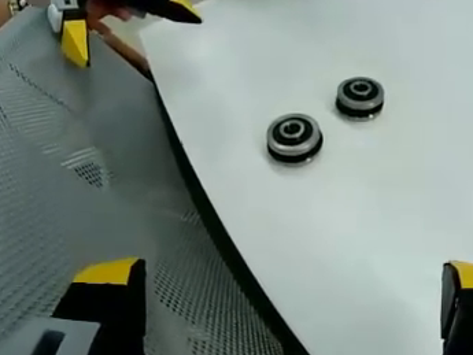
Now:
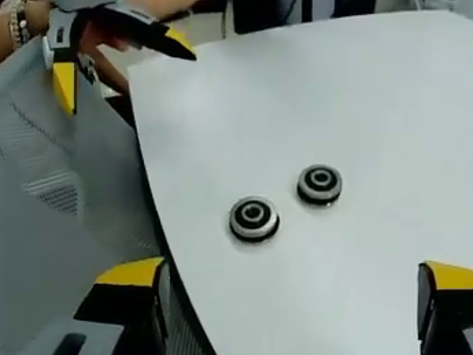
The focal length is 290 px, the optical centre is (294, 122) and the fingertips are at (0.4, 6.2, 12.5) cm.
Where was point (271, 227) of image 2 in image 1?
[314, 143]
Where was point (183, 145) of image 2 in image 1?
[203, 85]
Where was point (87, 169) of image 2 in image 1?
[102, 123]
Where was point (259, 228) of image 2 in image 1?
[301, 144]
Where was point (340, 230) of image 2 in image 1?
[386, 147]
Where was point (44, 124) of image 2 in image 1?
[51, 87]
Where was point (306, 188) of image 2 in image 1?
[346, 100]
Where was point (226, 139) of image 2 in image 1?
[251, 69]
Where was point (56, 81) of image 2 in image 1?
[67, 38]
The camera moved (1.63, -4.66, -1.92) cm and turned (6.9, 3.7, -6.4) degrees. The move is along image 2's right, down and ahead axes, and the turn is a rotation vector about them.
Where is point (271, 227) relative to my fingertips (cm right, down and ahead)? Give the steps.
In image 1: (314, 143)
Lens distortion: too large to triangulate
Depth by eye ≈ 23.2 cm
Right of the camera ≈ -1.9 cm
Down from the camera ≈ 8.8 cm
From the fingertips = (right, down, depth) − fingertips = (-1.9, 8.8, 23.2) − (0.4, 6.2, 12.5) = (-2.3, 2.6, 10.7) cm
Would closing now pinch that exact spot? no
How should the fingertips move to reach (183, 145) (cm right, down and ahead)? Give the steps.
In image 1: (203, 85)
Lens distortion: too large to triangulate
Depth by eye ≈ 33.2 cm
Right of the camera ≈ -13.5 cm
Down from the camera ≈ 2.9 cm
From the fingertips = (right, down, depth) − fingertips = (-13.5, 2.9, 33.2) − (0.4, 6.2, 12.5) = (-13.9, -3.3, 20.7) cm
Would closing now pinch that exact spot? no
